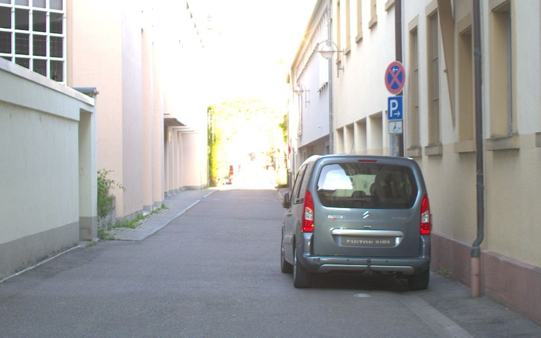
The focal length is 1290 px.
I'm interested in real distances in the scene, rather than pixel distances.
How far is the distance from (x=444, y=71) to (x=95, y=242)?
964 cm

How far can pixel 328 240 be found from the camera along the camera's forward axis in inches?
653

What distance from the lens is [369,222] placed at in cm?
1659

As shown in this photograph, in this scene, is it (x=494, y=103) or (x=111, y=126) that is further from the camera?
(x=111, y=126)

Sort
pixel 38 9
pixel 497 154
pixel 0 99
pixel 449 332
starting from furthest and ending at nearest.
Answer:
pixel 38 9, pixel 0 99, pixel 497 154, pixel 449 332

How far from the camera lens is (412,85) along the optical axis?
74.7 feet

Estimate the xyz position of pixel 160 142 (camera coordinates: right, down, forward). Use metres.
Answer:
(-3.63, -0.89, 42.45)

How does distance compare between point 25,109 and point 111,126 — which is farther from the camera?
point 111,126

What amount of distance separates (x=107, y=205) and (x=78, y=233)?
4366 mm

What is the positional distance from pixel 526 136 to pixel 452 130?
5604 mm

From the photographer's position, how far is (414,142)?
77.6 ft

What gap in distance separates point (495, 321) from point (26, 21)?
20.3 m

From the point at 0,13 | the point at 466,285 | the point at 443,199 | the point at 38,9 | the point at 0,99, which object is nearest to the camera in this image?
the point at 0,99

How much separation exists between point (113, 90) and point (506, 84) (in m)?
19.3

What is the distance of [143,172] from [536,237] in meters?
23.0

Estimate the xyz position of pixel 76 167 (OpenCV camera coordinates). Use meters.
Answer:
(-3.51, -0.03, 23.34)

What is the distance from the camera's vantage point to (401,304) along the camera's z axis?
15885 millimetres

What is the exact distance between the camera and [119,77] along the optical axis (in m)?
32.8

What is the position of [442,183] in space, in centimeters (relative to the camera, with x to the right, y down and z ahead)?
(271, 23, 2041)

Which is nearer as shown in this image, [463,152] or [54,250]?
[463,152]

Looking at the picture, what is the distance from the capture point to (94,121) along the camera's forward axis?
27.0 metres

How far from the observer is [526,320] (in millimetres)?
13568

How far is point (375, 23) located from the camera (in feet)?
103
